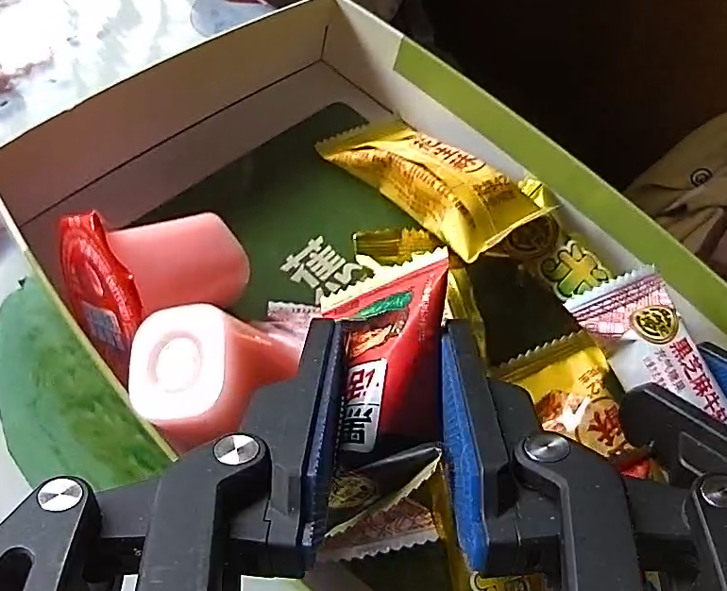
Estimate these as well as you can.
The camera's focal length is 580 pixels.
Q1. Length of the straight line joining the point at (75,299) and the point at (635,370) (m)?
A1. about 0.147 m

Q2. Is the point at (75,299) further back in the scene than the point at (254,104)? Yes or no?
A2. no

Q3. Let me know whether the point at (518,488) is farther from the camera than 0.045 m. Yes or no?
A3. yes

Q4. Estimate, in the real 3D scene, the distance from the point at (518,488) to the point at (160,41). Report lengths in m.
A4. about 0.225 m

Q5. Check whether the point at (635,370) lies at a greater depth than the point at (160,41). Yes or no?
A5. no

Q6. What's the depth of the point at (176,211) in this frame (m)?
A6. about 0.181 m

